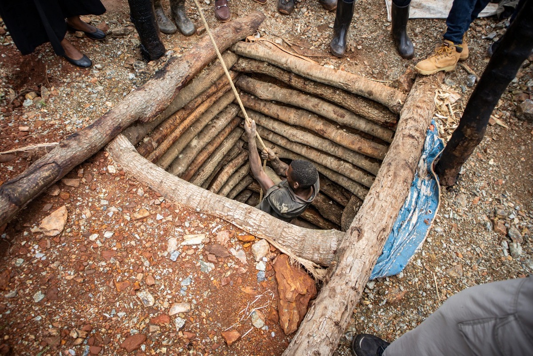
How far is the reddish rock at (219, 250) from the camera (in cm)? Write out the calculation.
Opposite edges: (207, 245), (228, 256)
Actual size ≈ 20.2 cm
Apparent size = √((228 − 207)² + (256 − 245)²) = 24 px
Focal length ≈ 310 px
Depth = focal length × actual size ÷ apparent size = 310 × 20.2 ÷ 24 = 260.9 cm
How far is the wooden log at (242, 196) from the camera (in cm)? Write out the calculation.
Opposite edges: (238, 201), (249, 189)
Actual size ≈ 30.0 cm
Apparent size = √((249 − 238)² + (201 − 189)²) = 16 px
Depth = focal length × actual size ÷ apparent size = 310 × 30.0 ÷ 16 = 581.2 cm
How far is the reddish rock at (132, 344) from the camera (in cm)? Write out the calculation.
Opposite edges: (144, 334), (128, 352)
Actual size ≈ 16.5 cm
Apparent size = √((144 − 128)² + (352 − 334)²) = 24 px
Depth = focal length × actual size ÷ apparent size = 310 × 16.5 ÷ 24 = 213.1 cm
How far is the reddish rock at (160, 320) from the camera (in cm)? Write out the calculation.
Opposite edges: (150, 322), (169, 317)
Actual size ≈ 14.5 cm
Apparent size = √((169 − 150)² + (322 − 317)²) = 20 px
Depth = focal length × actual size ÷ apparent size = 310 × 14.5 ÷ 20 = 224.8 cm
